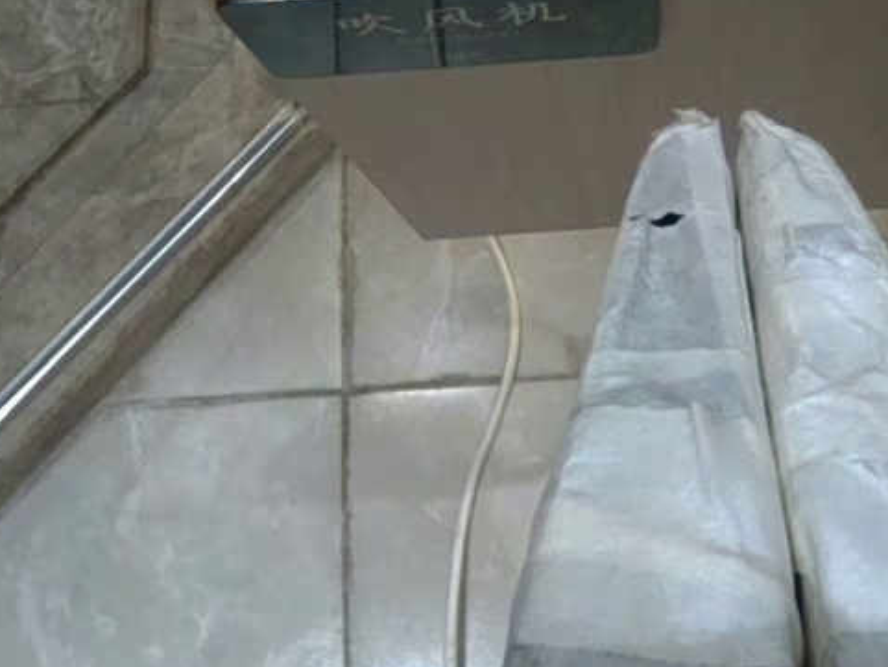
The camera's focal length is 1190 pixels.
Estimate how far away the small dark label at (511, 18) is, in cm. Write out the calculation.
True span ~ 9.4 cm
Edges: (244, 37), (659, 8)
Apparent span = sqrt((659 - 244)**2 + (37 - 8)**2) = 416 px
Distance from the camera = focal length * true span / apparent span = 1190 * 9.4 / 416 = 26.9 cm
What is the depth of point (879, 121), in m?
0.356
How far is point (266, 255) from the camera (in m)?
0.686
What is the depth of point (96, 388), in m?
0.646
